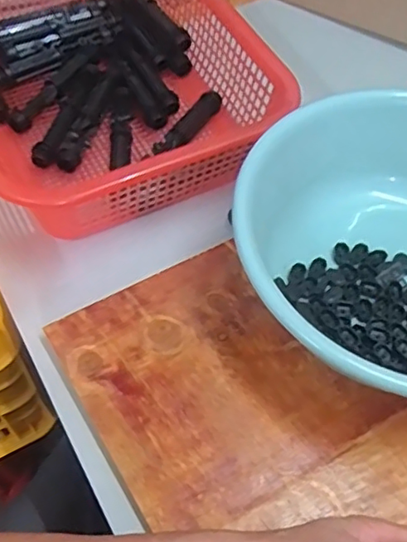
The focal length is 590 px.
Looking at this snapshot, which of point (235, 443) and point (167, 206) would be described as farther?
point (167, 206)

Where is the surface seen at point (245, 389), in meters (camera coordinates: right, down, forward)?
(0.035, 0.098, 0.479)

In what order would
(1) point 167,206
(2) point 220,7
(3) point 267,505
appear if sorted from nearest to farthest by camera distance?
(3) point 267,505 < (1) point 167,206 < (2) point 220,7

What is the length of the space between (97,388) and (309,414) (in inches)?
6.86

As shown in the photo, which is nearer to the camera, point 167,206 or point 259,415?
point 259,415

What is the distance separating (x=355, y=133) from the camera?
0.511 metres

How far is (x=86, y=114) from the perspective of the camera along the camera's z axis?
2.124 ft

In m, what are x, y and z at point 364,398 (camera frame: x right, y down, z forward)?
(0.134, 0.106, 0.476)

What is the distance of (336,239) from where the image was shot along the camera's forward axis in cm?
55.7

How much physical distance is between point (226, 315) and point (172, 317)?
4.8 centimetres

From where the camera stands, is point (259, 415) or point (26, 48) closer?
point (259, 415)

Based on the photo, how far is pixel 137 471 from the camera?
1.439 feet

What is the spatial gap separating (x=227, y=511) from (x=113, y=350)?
164 mm

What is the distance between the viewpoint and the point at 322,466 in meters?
0.442

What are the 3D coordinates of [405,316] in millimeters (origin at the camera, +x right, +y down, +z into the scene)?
(177, 41, 507)

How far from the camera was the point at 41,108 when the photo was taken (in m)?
0.661

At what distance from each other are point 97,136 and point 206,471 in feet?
1.229

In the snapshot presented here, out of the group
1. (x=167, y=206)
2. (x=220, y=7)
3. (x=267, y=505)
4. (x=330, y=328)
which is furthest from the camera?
(x=220, y=7)

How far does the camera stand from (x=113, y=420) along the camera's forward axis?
46.3cm

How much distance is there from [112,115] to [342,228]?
27.6 centimetres

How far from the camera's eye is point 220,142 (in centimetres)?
53.7

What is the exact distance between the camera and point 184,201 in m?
0.610

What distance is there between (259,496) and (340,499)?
62mm
